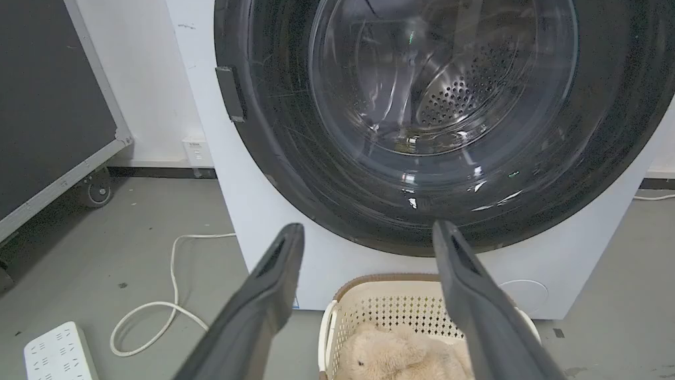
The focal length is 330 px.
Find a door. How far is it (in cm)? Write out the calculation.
Pixel: (274, 149)
Edge pixels: (243, 119), (661, 119)
Apparent size = 661 − 243 = 418 px
True size ≈ 47.0 cm
Depth = focal length × true size ÷ apparent size = 330 × 47.0 ÷ 418 = 37.1 cm
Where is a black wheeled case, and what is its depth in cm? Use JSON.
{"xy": [22, 115], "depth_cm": 71.9}
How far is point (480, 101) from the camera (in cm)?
43.8
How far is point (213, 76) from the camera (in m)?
0.39
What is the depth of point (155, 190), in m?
1.10
